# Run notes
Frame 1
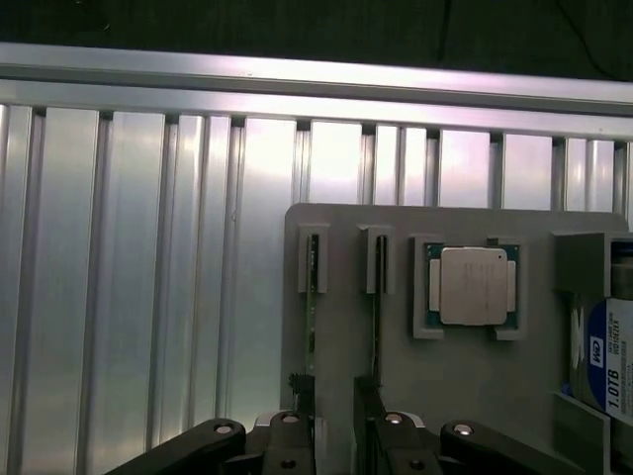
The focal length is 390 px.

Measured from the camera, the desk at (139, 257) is 22.9 cm away.
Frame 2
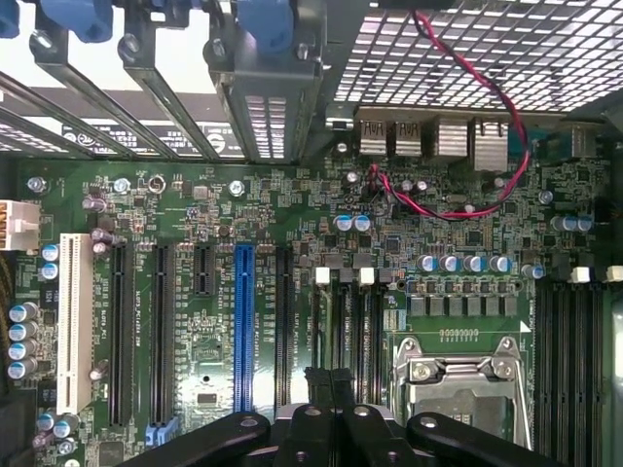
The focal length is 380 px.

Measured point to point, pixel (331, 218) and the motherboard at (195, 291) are 8.1 cm apart.
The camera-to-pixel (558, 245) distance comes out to 21.7 cm.
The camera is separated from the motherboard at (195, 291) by 19.7 cm.
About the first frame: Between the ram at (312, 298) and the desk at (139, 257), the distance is 10.7 cm.
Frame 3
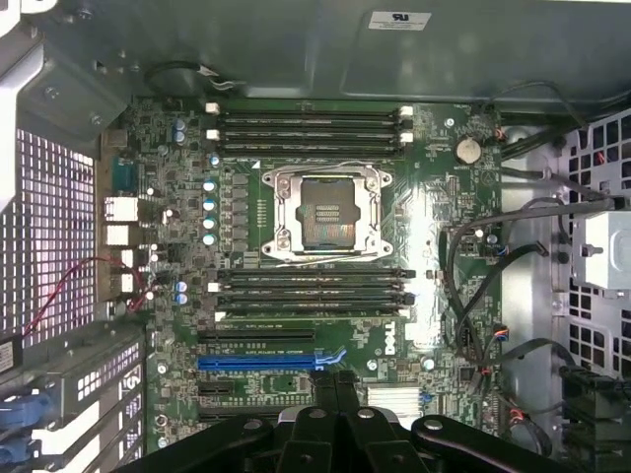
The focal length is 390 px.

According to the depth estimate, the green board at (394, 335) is 31.6 cm from the camera.
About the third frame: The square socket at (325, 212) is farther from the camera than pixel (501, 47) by 7.9 cm.
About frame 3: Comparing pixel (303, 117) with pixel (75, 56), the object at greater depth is pixel (303, 117).
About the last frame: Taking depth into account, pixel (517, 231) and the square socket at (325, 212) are 16.4 cm apart.
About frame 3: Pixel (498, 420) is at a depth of 31.9 cm.
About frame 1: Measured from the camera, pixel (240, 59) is 23.6 cm away.
